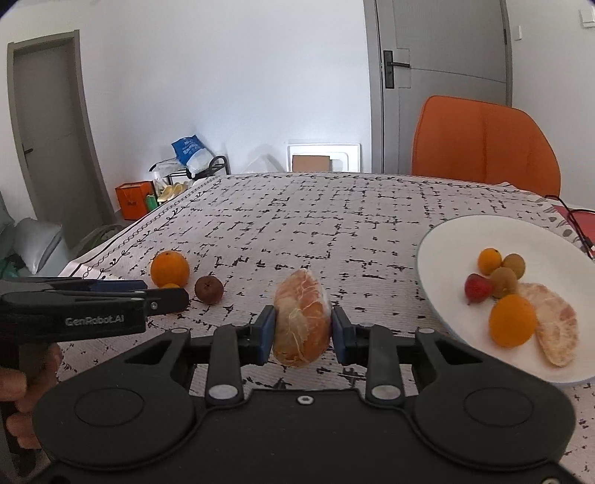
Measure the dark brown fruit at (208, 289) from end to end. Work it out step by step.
Actual span: about 2.6 cm
Endpoints: (200, 277), (217, 302)
Span in pixels = sqrt((217 - 200)^2 + (302 - 277)^2) = 30 px
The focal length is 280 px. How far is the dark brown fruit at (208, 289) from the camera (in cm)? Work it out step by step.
Distance = focal length * actual span / span in pixels = 280 * 2.6 / 30 = 24.3 cm
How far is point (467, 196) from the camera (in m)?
0.375
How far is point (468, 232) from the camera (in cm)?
24.3
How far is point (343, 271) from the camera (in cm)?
25.8
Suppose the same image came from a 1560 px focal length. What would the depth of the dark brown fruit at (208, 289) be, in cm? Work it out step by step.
Distance = focal length * actual span / span in pixels = 1560 * 2.6 / 30 = 135.2 cm
